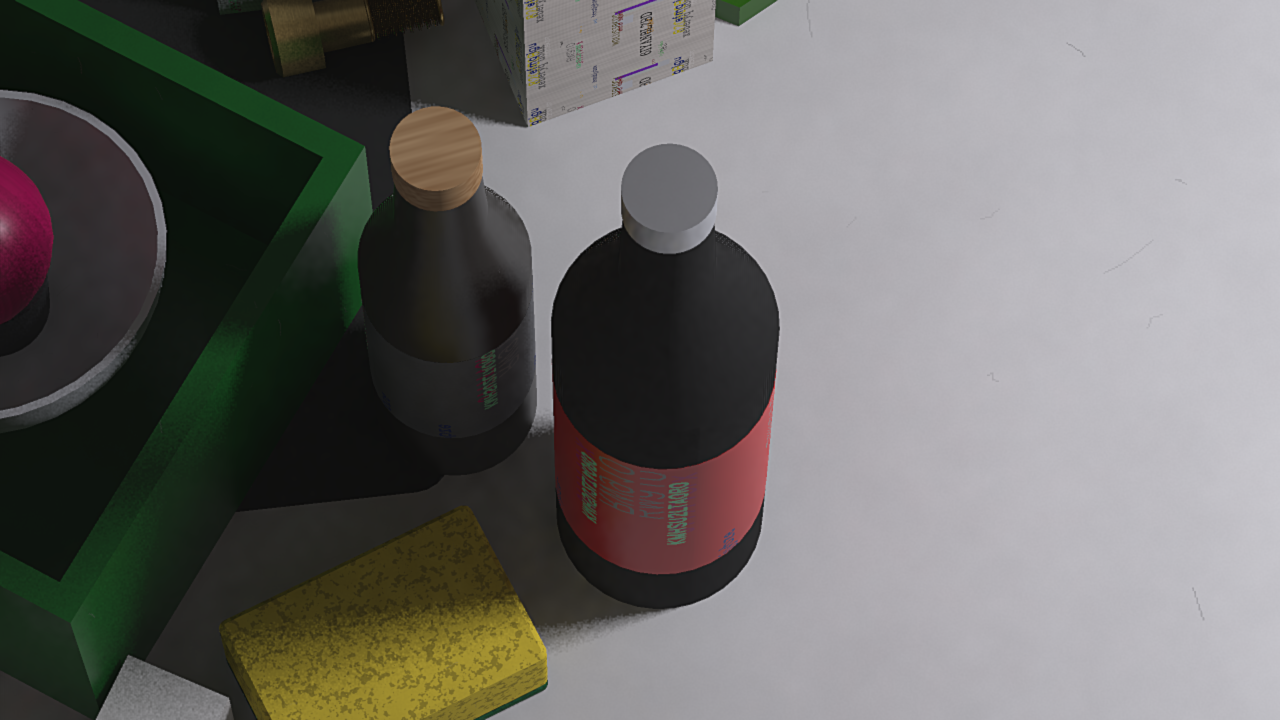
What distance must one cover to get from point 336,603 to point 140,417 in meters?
0.12

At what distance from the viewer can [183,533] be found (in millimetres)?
1722

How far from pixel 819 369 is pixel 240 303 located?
0.24 metres

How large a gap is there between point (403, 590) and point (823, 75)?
0.891ft

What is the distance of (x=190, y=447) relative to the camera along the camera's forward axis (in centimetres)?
167.4

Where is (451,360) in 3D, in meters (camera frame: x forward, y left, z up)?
(1.675, 0.065, 0.000)

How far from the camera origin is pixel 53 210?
176.4 cm

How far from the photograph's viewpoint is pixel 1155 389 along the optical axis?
1.80 m

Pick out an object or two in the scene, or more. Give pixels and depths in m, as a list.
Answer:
- bottle (663, 392): 1.582 m

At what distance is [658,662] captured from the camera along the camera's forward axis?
1762 millimetres

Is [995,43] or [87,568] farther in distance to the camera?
[995,43]

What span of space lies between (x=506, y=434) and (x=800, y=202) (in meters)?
0.15

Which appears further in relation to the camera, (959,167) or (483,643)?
(959,167)

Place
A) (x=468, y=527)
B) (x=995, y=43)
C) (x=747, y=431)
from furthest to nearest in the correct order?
(x=995, y=43) > (x=468, y=527) > (x=747, y=431)

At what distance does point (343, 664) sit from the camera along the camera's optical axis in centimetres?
171.8

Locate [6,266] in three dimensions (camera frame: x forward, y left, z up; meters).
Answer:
(1.668, 0.218, 0.032)

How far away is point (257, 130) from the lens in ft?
5.61

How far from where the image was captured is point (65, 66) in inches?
69.06
